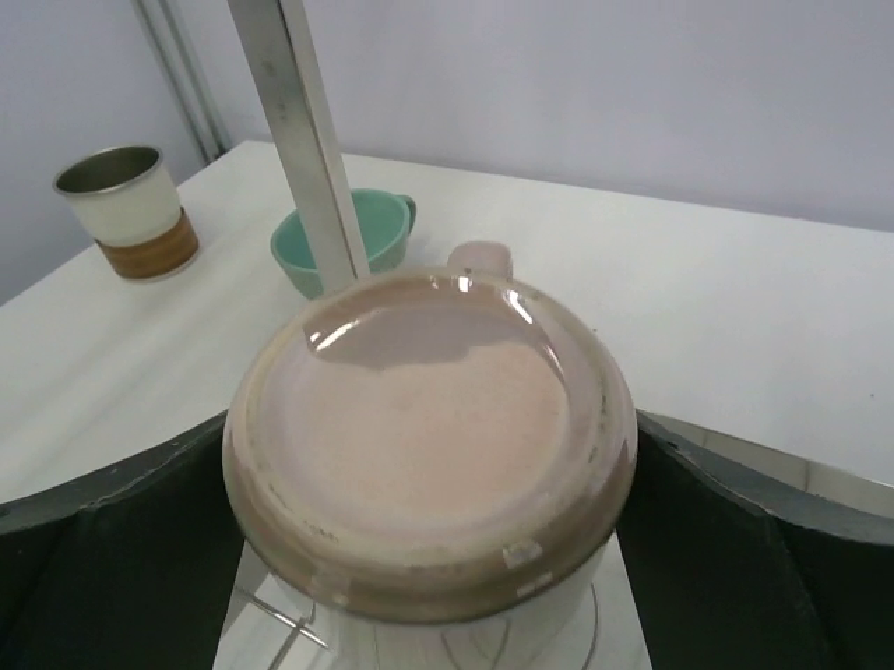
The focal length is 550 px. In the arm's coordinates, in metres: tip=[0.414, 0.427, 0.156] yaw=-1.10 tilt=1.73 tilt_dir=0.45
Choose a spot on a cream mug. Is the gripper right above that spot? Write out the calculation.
Cream mug: pixel (429, 436)
Going straight down, the gripper lands at: (433, 413)
Offset right in the image ≈ 0.004 m
Offset up in the image ≈ -0.038 m
Image right, in the arm's axes = (cos(yaw), sin(yaw)) = (cos(-1.10), sin(-1.10)) = (0.454, -0.891)
Image up, in the arm's axes = (-sin(yaw), cos(yaw)) = (0.891, 0.454)
Move = offset right × image right + offset up × image up = 0.004 × (0.454, -0.891) + (-0.038) × (0.891, 0.454) = (-0.032, -0.021) m
Target = tip + move = (0.414, 0.427) + (-0.032, -0.021) = (0.382, 0.406) m
Distance to move = √((-0.032)² + (-0.021)²) = 0.038 m
Lined up (within 0.02 m)? 0.038 ≥ 0.02, so no
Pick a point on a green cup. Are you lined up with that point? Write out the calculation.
Green cup: pixel (386, 215)
Going straight down, the gripper lands at: (433, 413)
Offset right in the image ≈ -0.043 m
Offset up in the image ≈ 0.244 m
Image right, in the arm's axes = (cos(yaw), sin(yaw)) = (cos(-1.10), sin(-1.10)) = (0.454, -0.891)
Image up, in the arm's axes = (-sin(yaw), cos(yaw)) = (0.891, 0.454)
Move = offset right × image right + offset up × image up = -0.043 × (0.454, -0.891) + 0.244 × (0.891, 0.454) = (0.198, 0.149) m
Target = tip + move = (0.414, 0.427) + (0.198, 0.149) = (0.612, 0.576) m
Distance to move = √(0.198² + 0.149²) = 0.248 m
Lined up (within 0.02 m)? 0.248 ≥ 0.02, so no
